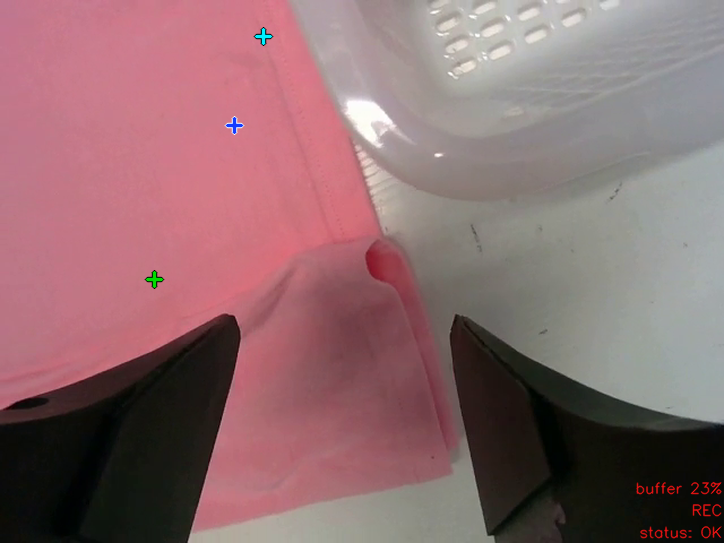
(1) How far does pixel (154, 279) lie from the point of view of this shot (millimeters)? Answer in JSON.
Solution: {"estimate_mm": 219}
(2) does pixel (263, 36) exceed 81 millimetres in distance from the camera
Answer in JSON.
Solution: {"estimate": true}
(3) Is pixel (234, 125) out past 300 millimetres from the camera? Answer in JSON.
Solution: {"estimate": false}
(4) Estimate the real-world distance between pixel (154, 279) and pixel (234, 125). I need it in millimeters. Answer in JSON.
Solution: {"estimate_mm": 86}
